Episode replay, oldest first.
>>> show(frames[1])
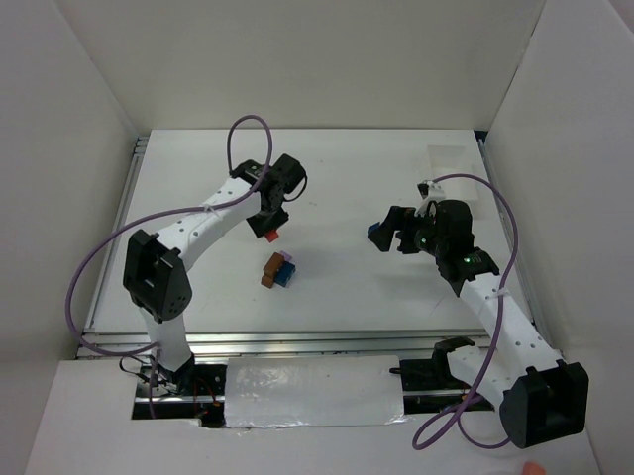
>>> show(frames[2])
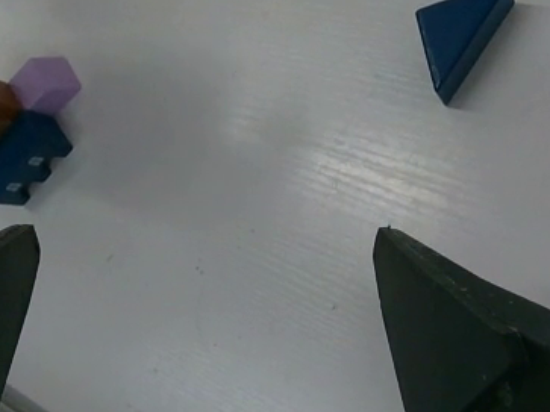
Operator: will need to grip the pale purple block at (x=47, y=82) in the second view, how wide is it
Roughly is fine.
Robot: 4 centimetres.
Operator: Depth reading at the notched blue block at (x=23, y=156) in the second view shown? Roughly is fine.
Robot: 38 centimetres.
